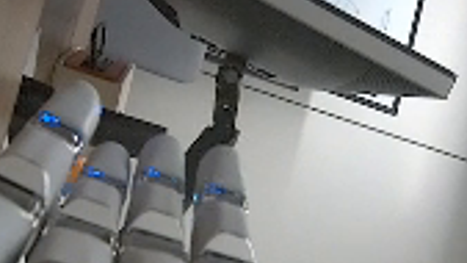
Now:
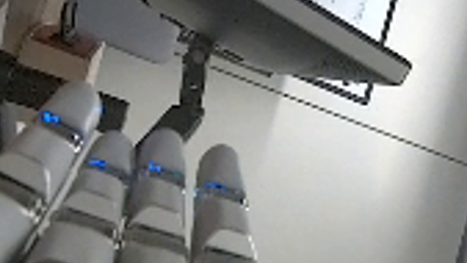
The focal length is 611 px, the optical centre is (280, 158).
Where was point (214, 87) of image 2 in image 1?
[246, 106]
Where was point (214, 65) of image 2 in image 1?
[246, 84]
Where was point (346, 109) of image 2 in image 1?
[375, 120]
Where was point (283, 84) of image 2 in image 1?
[310, 98]
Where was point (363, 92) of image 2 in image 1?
[392, 103]
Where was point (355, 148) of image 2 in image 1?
[383, 159]
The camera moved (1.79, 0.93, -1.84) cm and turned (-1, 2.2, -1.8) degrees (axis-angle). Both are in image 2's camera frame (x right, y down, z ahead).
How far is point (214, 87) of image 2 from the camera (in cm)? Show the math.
Same point in image 1: (246, 106)
Lens distortion: small, but non-square pixels can throw off triangulation
Depth by eye ≈ 230.2 cm
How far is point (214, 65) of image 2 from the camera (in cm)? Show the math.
Same point in image 1: (246, 84)
Lens distortion: small, but non-square pixels can throw off triangulation
Depth by eye ≈ 228.3 cm
